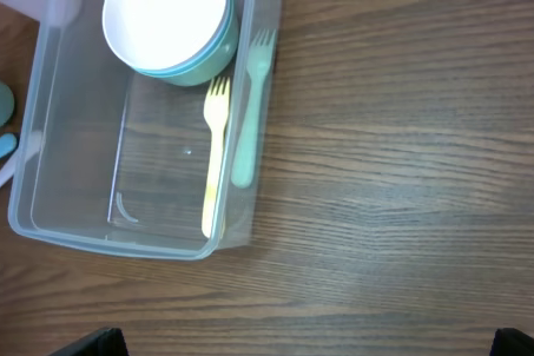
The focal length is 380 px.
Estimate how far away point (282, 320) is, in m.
0.35
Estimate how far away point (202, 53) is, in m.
0.33
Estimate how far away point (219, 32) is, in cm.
32.4
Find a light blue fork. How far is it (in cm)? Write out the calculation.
Location: (262, 47)
Edges: (239, 188), (265, 29)
Span in pixels = sqrt((265 - 239)^2 + (188 - 29)^2) = 161 px
Actual span: about 14.4 cm
Depth = focal length * actual span / span in pixels = 380 * 14.4 / 161 = 34.0 cm
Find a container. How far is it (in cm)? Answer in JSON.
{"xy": [110, 188], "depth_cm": 40.1}
